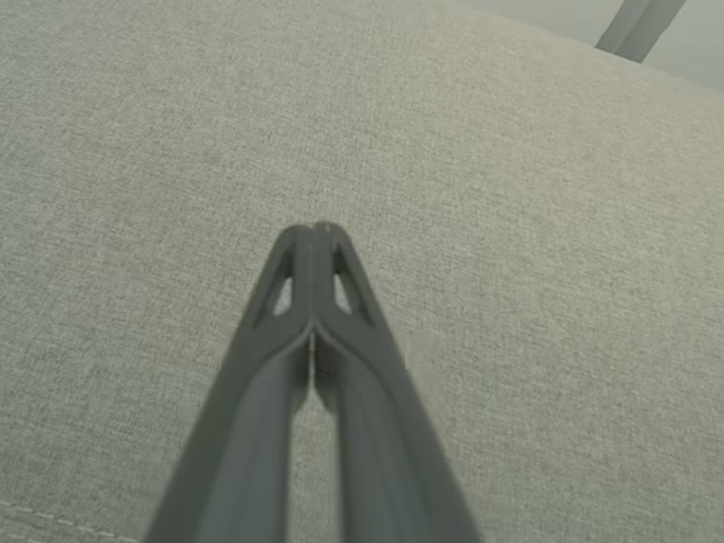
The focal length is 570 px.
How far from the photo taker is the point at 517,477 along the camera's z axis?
0.710 feet

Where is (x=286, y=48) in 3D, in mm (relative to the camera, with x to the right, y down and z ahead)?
(-44, -133, 326)

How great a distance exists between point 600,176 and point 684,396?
129 mm

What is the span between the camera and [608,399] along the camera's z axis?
0.797ft

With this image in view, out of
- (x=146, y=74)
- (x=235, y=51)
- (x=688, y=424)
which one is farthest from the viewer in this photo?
(x=235, y=51)

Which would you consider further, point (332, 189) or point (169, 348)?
point (332, 189)

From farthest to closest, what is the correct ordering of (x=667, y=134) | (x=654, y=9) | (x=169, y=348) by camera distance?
1. (x=654, y=9)
2. (x=667, y=134)
3. (x=169, y=348)

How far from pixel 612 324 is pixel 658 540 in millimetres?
85

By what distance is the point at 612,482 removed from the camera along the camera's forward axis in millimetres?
226

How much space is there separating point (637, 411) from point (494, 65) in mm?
245

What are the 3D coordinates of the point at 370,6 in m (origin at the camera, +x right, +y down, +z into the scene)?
(0.007, -0.197, 0.407)

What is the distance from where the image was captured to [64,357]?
185mm

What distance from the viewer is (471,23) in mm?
444

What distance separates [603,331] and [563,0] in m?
0.655

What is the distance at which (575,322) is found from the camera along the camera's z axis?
25.9 cm

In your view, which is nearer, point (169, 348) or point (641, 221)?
point (169, 348)

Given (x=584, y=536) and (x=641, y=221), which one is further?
(x=641, y=221)

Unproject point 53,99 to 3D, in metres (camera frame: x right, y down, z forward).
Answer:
(-0.144, -0.080, 0.244)

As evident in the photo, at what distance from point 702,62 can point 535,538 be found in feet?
2.697

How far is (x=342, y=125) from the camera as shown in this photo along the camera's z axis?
0.291 metres

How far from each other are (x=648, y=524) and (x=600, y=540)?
21 mm

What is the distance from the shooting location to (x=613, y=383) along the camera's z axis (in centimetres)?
24.8

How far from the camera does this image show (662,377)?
10.13 inches
